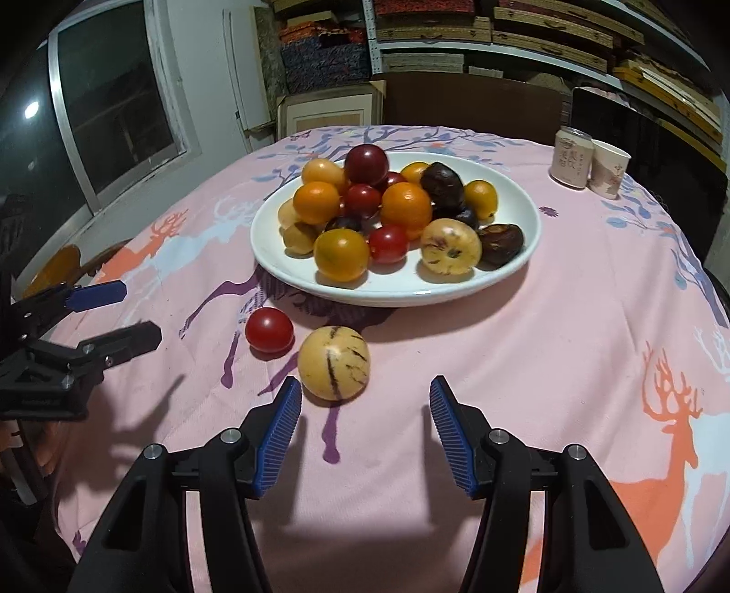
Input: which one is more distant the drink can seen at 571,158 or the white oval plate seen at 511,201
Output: drink can
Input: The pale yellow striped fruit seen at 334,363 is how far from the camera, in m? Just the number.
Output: 0.135
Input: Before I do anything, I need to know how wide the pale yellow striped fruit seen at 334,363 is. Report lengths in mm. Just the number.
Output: 38
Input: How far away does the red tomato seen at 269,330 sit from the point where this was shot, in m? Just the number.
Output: 0.163
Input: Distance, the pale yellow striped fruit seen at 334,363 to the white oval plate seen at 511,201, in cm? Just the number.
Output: 22.1
